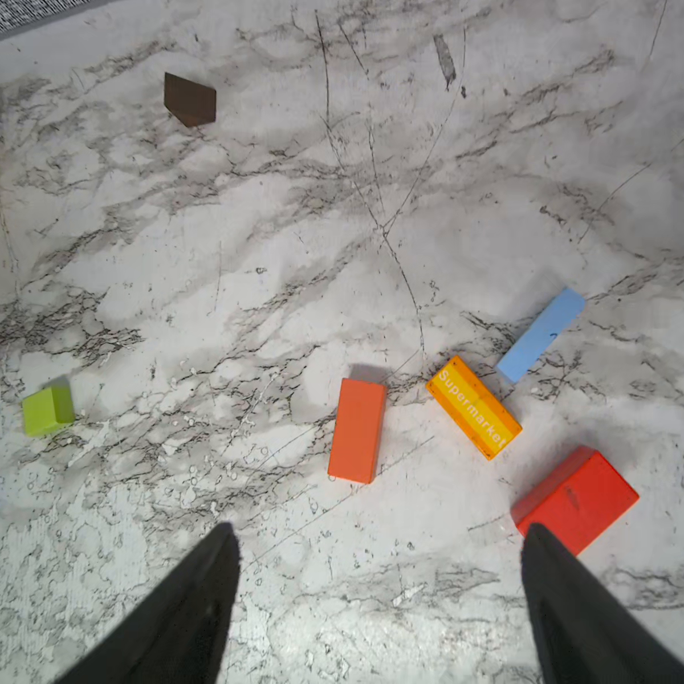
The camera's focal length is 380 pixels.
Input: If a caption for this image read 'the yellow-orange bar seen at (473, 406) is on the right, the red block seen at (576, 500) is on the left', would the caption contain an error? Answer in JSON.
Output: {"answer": "yes"}
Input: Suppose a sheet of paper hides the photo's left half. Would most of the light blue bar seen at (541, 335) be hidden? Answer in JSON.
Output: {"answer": "no"}
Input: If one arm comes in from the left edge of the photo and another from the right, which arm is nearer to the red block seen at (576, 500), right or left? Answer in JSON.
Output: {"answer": "right"}
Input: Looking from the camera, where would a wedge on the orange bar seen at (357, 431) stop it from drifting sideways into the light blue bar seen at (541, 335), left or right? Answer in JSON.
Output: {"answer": "right"}
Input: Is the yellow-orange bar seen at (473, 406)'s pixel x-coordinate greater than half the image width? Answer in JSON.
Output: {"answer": "yes"}
